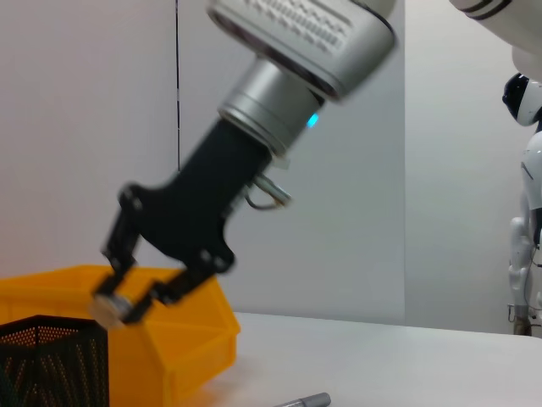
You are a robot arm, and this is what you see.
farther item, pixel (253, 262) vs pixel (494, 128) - Pixel (494, 128).
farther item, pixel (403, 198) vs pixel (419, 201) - Pixel (419, 201).
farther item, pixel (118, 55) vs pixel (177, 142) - Pixel (177, 142).
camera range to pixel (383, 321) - 820 mm.
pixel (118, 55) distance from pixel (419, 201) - 1884 mm.
